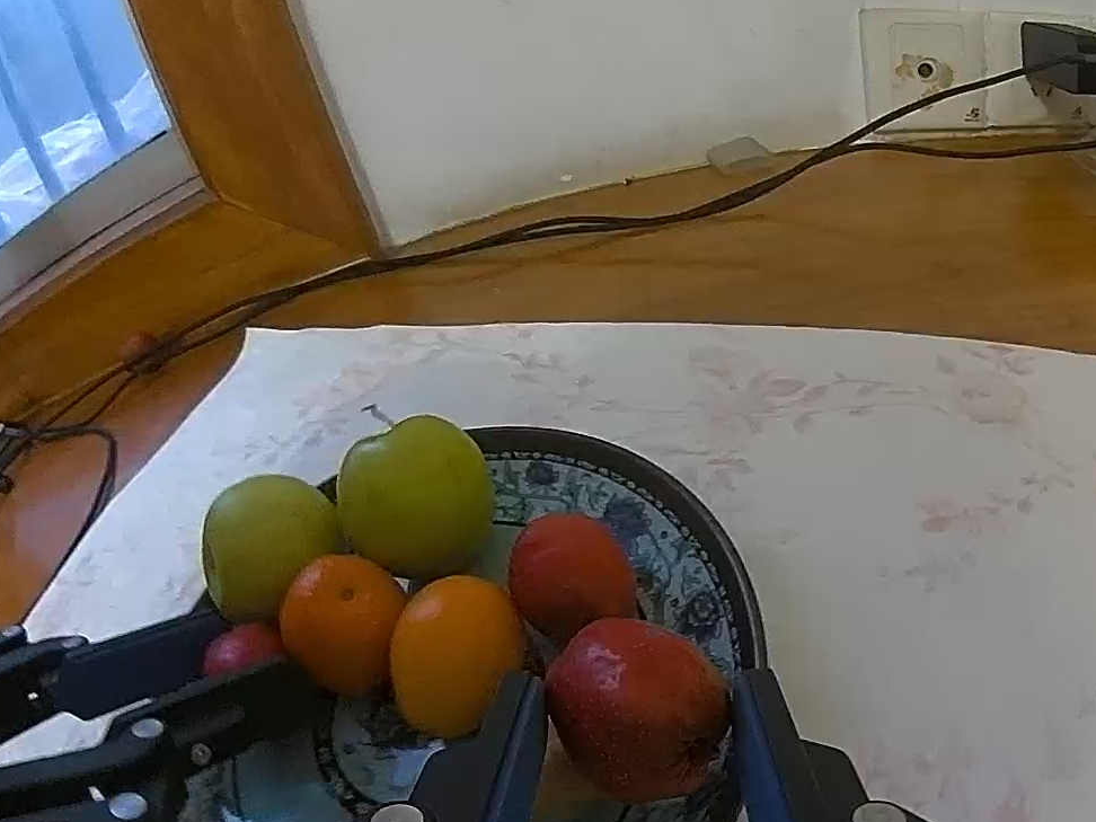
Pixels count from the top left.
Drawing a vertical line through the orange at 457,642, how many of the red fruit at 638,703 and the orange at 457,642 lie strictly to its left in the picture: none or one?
none

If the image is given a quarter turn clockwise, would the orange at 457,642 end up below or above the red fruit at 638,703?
above

